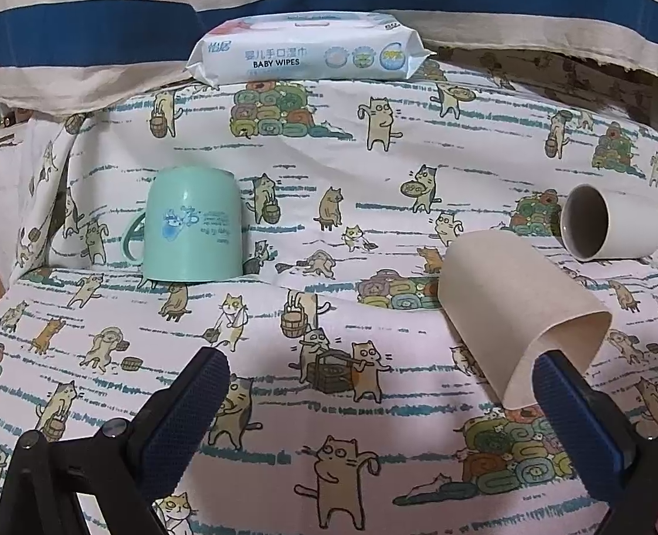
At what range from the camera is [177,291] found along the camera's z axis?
274mm

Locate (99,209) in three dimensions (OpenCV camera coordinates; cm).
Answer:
(-24.3, -5.6, 31.9)

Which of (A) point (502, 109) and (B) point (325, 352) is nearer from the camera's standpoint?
(B) point (325, 352)

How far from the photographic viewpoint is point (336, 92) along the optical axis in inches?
11.36

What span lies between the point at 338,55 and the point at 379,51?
0.117 feet

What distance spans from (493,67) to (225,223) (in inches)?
16.10

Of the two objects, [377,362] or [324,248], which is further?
[324,248]

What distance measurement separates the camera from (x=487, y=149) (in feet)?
1.03

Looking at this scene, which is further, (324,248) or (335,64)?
(324,248)

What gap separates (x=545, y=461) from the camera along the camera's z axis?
0.14 meters

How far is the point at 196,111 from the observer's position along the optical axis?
0.927 feet

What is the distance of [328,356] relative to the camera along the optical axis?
21.8 cm

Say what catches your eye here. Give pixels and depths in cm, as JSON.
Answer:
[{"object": "cat-print cloth", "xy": [357, 442], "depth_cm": 16.9}, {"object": "beige cup", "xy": [515, 307], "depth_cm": 16.4}, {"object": "white cup", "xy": [609, 224], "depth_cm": 26.3}, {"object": "green mug", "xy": [193, 224], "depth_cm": 26.1}]

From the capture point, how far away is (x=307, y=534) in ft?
0.42

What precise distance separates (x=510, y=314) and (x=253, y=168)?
0.25 metres

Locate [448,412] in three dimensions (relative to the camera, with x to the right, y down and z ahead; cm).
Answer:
(6.4, 8.2, 18.1)

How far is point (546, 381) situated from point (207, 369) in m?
0.10

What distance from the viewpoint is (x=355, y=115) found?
30.1 cm
